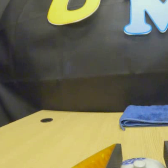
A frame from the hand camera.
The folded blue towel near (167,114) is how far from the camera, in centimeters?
Approximately 38.1 cm.
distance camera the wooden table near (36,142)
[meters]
Roughly 0.376 m from the viewpoint.
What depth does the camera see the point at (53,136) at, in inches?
Close to 16.2 in.
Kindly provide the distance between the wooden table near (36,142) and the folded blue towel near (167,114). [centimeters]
I'd say 45.1 cm.
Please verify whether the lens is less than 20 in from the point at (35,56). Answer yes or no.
no
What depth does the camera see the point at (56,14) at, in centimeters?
About 69.3 cm from the camera.
